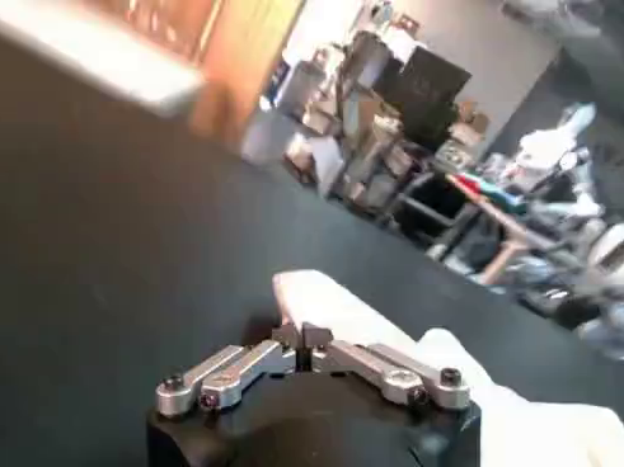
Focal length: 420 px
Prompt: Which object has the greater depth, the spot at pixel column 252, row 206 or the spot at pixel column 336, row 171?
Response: I'd go with the spot at pixel column 336, row 171.

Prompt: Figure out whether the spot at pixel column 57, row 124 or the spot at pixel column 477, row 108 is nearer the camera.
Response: Looks like the spot at pixel column 57, row 124.

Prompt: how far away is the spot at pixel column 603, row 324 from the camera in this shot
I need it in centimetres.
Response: Roughly 163 centimeters from the viewpoint.

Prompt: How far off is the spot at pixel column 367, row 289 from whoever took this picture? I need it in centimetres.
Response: Roughly 43 centimeters from the viewpoint.

